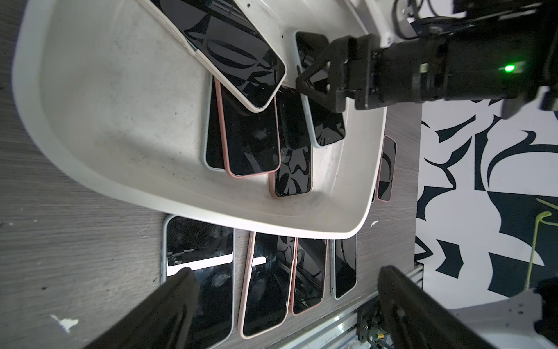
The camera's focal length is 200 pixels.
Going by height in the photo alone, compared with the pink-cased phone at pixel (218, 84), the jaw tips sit lower.
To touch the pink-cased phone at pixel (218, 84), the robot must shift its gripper 6.8 centimeters left, 7.0 centimeters up and 16.1 centimeters forward.
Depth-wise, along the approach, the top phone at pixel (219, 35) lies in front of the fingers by 16.7 centimeters.
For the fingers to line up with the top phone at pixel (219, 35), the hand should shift 6.2 centimeters left.
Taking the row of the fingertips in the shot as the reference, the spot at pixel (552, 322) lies below it.
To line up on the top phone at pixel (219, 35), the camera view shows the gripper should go up.
